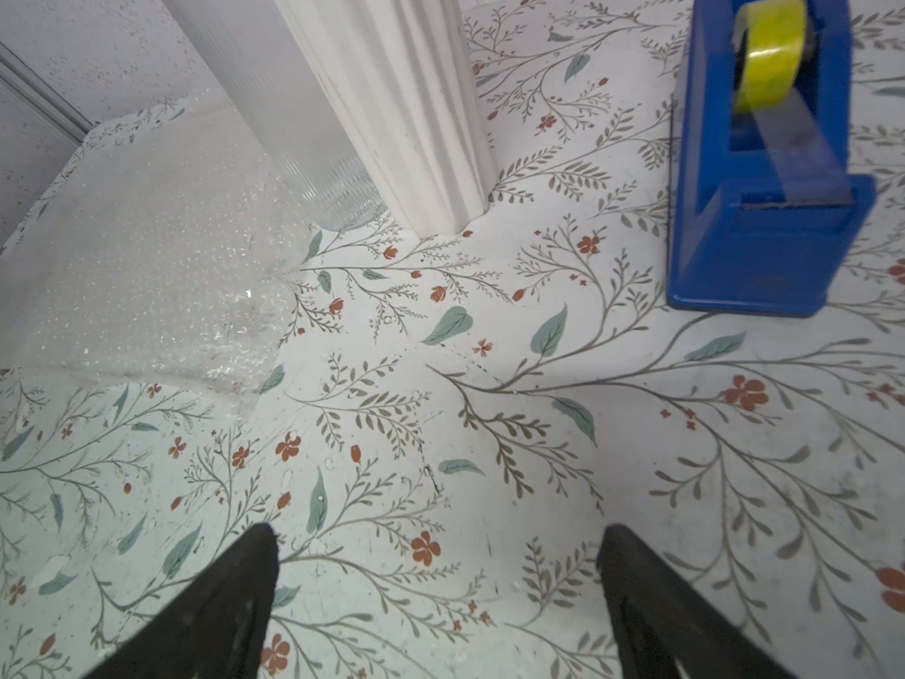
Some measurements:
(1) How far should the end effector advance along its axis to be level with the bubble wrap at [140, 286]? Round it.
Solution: 11 inches.
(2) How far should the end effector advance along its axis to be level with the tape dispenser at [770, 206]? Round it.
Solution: 3 inches.
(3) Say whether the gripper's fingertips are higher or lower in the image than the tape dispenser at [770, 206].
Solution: Lower.
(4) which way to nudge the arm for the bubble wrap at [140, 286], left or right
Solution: Left.
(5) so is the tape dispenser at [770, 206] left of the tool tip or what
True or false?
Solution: False.
